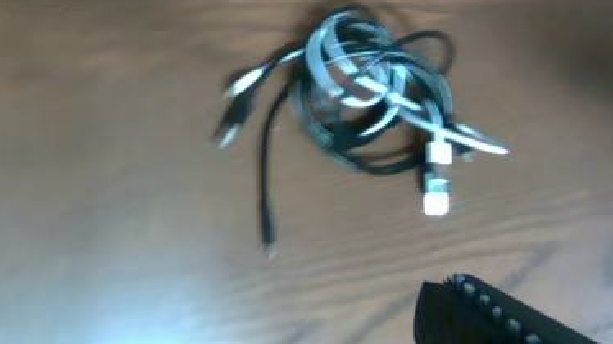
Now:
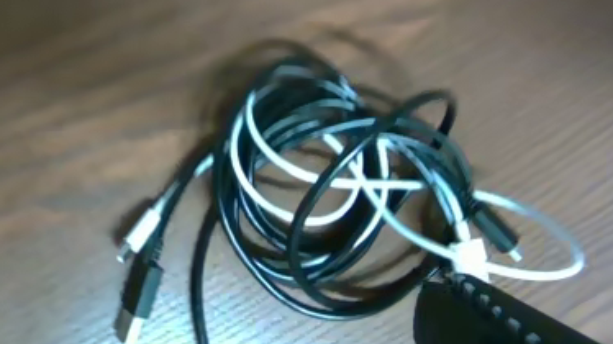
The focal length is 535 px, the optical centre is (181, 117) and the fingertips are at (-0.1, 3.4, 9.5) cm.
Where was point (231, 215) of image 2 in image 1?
[302, 90]
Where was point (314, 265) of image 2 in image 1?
[346, 135]
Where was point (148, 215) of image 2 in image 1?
[249, 75]
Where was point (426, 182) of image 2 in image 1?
[426, 108]
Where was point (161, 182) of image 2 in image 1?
[260, 60]
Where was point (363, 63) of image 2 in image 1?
[399, 28]
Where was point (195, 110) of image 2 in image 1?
[291, 23]
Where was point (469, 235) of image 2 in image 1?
[443, 138]
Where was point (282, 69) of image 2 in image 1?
[349, 13]
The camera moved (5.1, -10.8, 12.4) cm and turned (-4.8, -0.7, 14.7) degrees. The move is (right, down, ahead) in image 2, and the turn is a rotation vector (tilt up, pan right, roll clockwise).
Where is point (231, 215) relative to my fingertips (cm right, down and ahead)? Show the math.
Match in image 1: (302, 90)
Lens distortion: small
Corrected for the turn = (302, 90) rotated by (4.8, 0.7, -14.7) degrees = (293, 14)
Parallax in y = 14 - 215 = -201 px
Pixels from centre = 14 - 117 = -103 px
Depth = (focal length × move down - pixels from centre × move ahead) / parallax = (535 × (-10.8) - (-103) × 12.4) / (-201) = (-5778 - (-1277.2)) / (-201) = -4500.8 / (-201) = 22.4 cm
Right of the camera = (x - centre x) × depth / focal length = (231 - 181) × 22.4 / 535 = 2.1 cm
Down from the camera = (y - centre y) × depth / focal length = (215 - 117) × 22.4 / 535 = 4.1 cm
Offset = (right, down, depth) - fingertips = (2.1, 4.1, 22.4) - (-0.1, 3.4, 9.5) = (2.2, 0.7, 12.9) cm
Would the fingertips close on that exact spot? no
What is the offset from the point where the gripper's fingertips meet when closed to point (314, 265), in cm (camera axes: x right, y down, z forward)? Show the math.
Match in image 1: (346, 135)
Lens distortion: small
Corrected for the turn = (346, 135) rotated by (4.8, 0.7, -14.7) degrees = (347, 47)
Parallax in y = 47 - 265 = -218 px
Pixels from centre = 47 - 117 = -70 px
Depth = (focal length × move down - pixels from centre × move ahead) / parallax = (535 × (-10.8) - (-70) × 12.4) / (-218) = (-5778 - (-868)) / (-218) = -4910 / (-218) = 22.5 cm
Right of the camera = (x - centre x) × depth / focal length = (314 - 181) × 22.5 / 535 = 5.6 cm
Down from the camera = (y - centre y) × depth / focal length = (265 - 117) × 22.5 / 535 = 6.2 cm
Offset = (right, down, depth) - fingertips = (5.6, 6.2, 22.5) - (-0.1, 3.4, 9.5) = (5.7, 2.8, 13.0) cm
Would the fingertips close on that exact spot? no
